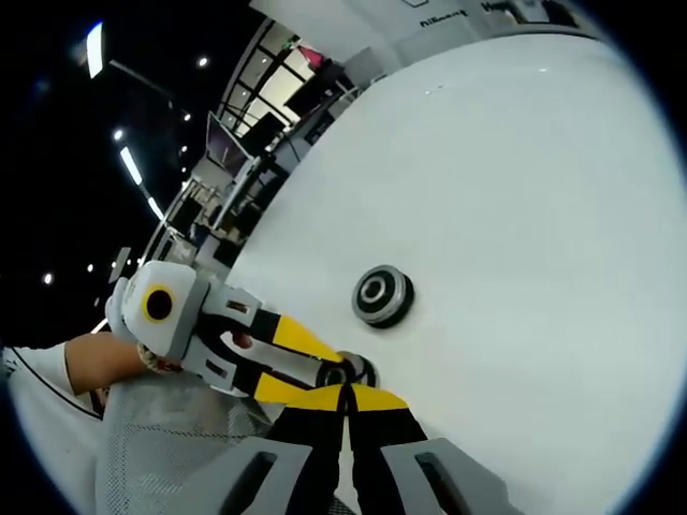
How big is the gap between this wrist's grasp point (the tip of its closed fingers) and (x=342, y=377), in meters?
0.008

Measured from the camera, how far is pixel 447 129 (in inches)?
8.76

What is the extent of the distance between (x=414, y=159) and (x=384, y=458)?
0.890 ft

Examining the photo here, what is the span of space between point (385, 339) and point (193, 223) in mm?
3639

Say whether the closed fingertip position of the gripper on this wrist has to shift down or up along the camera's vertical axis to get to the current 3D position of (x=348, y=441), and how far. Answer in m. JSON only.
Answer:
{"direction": "down", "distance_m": 0.051}

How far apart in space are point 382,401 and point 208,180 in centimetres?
536.8

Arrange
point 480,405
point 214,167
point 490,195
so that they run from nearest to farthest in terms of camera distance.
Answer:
point 480,405
point 490,195
point 214,167

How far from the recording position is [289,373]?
19.4cm

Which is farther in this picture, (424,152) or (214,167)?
(214,167)

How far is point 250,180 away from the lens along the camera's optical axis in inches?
24.95

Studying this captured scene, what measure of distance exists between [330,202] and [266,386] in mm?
265

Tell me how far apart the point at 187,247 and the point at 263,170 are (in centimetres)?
464.8

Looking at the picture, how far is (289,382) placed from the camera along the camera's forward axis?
12.9cm

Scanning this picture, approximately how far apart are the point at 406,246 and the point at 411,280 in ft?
0.110

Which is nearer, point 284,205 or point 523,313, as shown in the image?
point 523,313

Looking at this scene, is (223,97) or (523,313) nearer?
(523,313)

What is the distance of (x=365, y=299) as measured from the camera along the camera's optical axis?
0.150 metres

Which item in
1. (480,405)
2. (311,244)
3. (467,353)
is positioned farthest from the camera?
(311,244)

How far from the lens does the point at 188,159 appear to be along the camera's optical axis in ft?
11.395

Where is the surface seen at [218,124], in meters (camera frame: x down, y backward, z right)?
(-0.444, -0.496, -0.385)

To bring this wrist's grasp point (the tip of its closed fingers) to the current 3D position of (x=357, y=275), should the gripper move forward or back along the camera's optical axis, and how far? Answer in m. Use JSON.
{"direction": "forward", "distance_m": 0.074}

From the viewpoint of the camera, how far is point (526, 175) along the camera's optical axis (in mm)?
123

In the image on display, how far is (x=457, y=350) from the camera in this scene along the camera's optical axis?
111 mm

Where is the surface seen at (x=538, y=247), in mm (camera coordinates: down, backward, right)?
(-15, -101, 116)

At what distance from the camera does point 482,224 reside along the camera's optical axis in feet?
0.450

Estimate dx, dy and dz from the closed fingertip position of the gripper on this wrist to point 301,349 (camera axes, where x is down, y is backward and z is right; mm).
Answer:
(-13, -10, -33)

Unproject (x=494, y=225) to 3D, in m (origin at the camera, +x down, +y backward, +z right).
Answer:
(-0.032, -0.130, 0.101)
